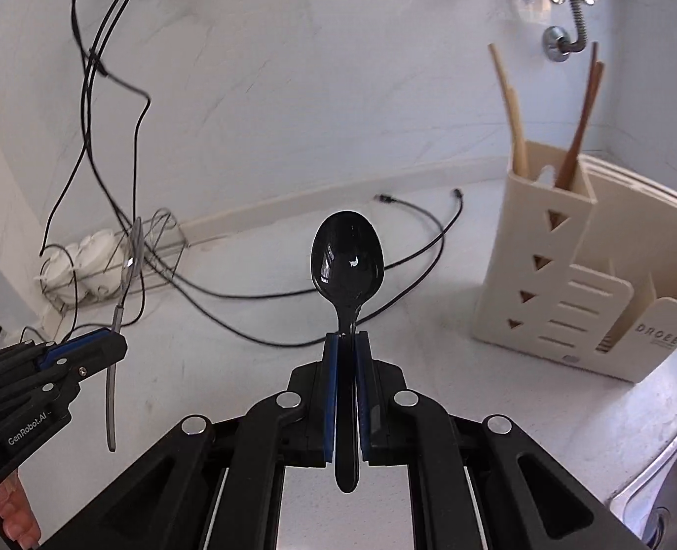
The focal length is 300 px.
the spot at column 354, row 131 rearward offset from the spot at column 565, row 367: 7 inches.
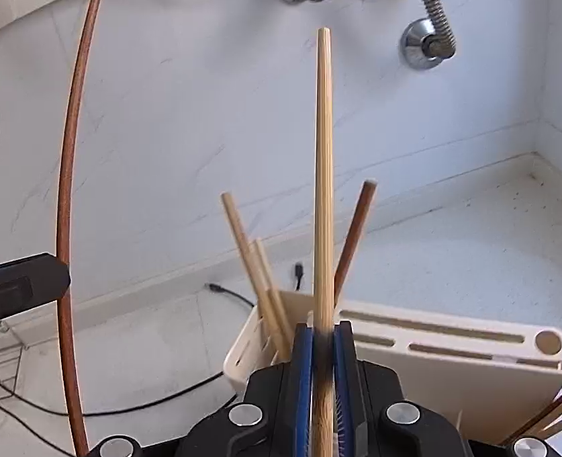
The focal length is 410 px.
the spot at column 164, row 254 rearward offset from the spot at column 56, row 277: 14 inches.
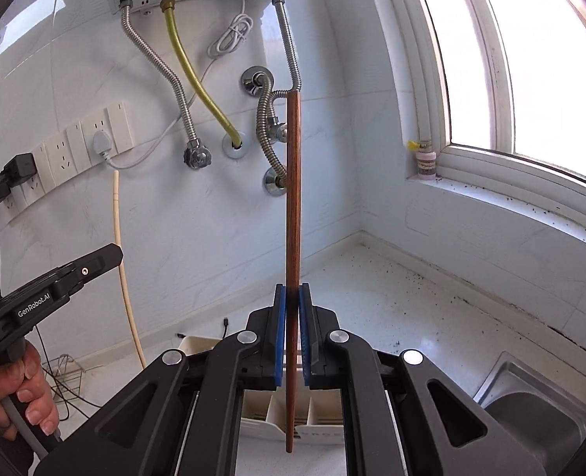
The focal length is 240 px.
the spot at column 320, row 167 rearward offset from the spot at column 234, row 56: 7 inches.
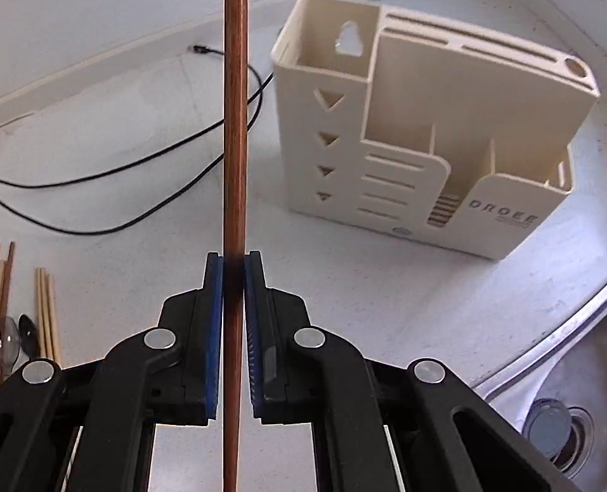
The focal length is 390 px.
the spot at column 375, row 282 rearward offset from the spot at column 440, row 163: 4 inches.
